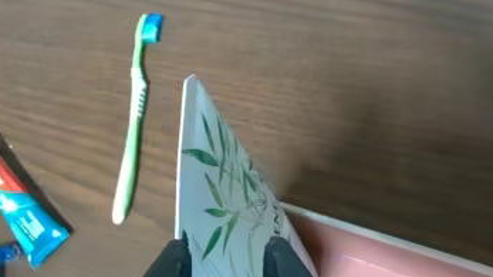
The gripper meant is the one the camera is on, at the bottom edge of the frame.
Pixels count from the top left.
Is the red-and-teal Colgate toothpaste tube at <39, 233> located at the right of the gripper, in this picture? No.
Along the gripper's pointing direction, would the red-and-teal Colgate toothpaste tube at <39, 233> lie beyond a 9 cm advance? Yes.
